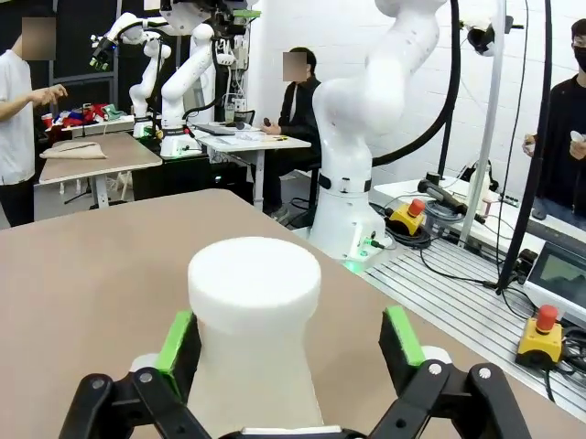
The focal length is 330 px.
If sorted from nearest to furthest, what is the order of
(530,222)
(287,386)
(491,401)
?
(491,401), (287,386), (530,222)

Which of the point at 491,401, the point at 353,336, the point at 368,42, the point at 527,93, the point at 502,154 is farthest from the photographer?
the point at 368,42

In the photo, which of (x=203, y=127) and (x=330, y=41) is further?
(x=330, y=41)

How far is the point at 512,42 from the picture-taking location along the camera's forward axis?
1806mm

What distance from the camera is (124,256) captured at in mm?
446

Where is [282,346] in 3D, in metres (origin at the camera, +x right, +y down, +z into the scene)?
(-0.003, 0.043, 0.113)

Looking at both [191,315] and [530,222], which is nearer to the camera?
[191,315]

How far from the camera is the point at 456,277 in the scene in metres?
0.704

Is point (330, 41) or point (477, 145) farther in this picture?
point (330, 41)

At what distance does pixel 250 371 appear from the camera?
0.114 metres

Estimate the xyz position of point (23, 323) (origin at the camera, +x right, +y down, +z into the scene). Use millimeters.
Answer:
(-315, 114, 283)

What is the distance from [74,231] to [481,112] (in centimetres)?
270.3

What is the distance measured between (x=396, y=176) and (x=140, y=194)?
7.371 feet

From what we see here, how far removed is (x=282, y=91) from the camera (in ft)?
13.774

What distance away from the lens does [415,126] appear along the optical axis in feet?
8.955

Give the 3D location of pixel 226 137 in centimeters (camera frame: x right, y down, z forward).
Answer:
(-39.4, -53.1, 192.2)

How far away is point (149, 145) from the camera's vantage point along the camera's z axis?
183.4 centimetres

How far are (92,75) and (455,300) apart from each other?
4698mm

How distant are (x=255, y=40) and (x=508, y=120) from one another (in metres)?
3.762

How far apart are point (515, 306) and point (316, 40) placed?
146.65 inches

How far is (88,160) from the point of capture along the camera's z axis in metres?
1.445

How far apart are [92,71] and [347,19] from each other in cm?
330.0

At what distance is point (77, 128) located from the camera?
2936 mm
